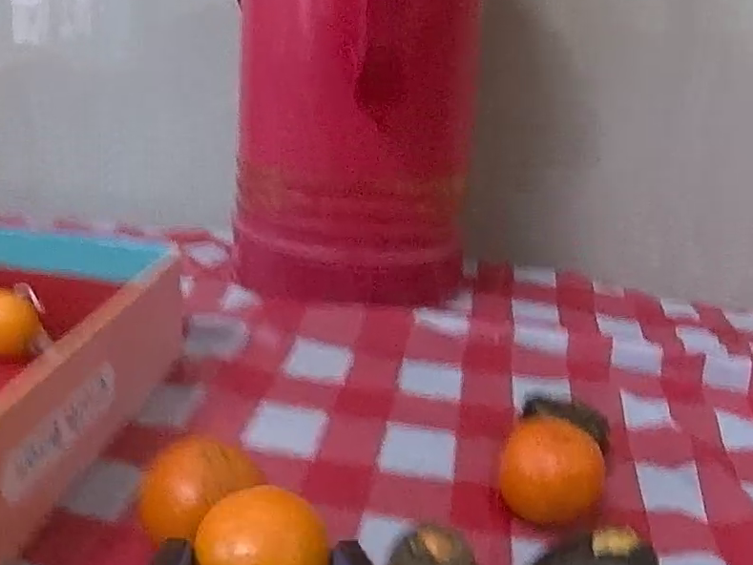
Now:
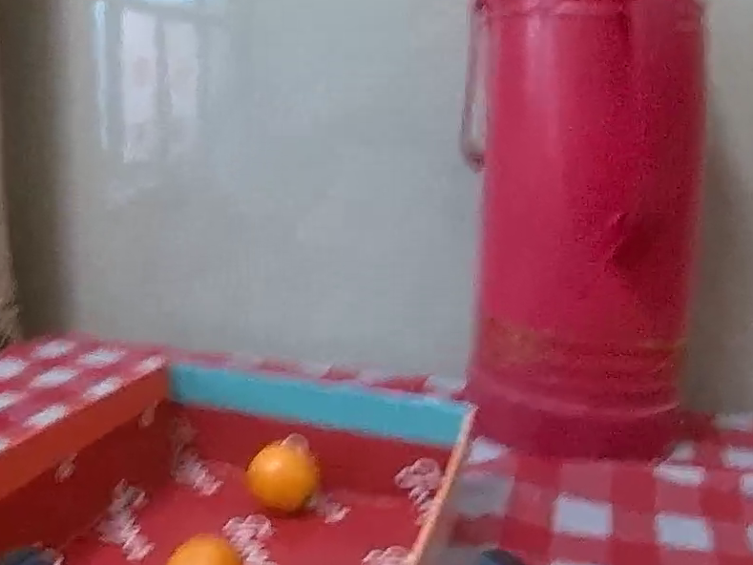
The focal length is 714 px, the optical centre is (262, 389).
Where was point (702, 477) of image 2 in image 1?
[468, 327]
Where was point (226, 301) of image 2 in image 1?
[28, 166]
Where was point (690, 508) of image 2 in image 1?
[445, 357]
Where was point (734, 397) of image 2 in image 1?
[544, 253]
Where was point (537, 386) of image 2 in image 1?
[288, 230]
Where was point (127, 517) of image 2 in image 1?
out of view
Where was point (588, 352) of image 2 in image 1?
[337, 194]
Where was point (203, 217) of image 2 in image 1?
[5, 86]
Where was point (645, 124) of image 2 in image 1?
out of view
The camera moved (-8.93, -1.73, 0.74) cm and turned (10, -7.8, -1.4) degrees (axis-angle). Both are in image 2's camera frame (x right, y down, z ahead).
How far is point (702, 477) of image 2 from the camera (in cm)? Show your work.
In image 1: (468, 327)
Lens distortion: too large to triangulate
Estimated depth: about 35.4 cm
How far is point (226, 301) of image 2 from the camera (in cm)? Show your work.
In image 1: (28, 166)
Lens distortion: too large to triangulate
Estimated depth: about 63.6 cm
